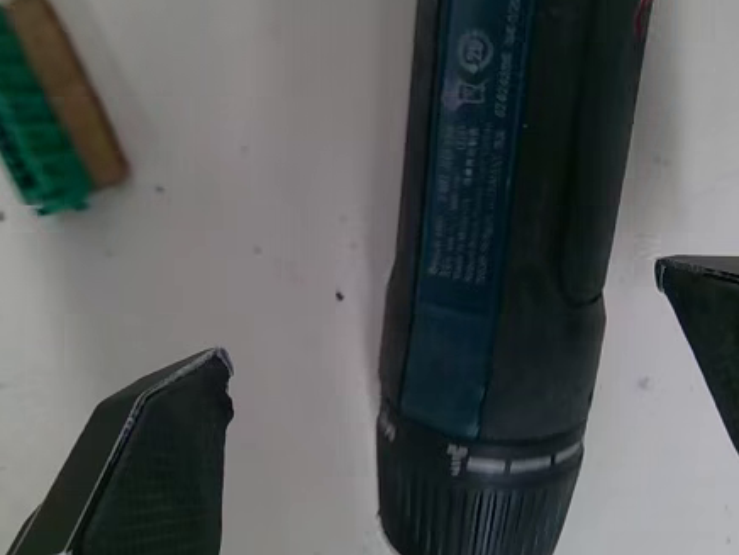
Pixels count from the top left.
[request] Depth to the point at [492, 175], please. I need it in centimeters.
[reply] 9.7 centimeters or so.
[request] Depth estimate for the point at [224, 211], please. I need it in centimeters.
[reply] Roughly 14.5 centimeters.
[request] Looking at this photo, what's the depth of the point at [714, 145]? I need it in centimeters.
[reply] It's about 11.8 centimeters away.
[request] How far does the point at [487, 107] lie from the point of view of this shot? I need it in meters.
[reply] Close to 0.095 meters.
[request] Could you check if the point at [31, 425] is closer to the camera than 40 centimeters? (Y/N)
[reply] Y
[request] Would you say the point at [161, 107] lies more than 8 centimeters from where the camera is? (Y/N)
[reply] Y
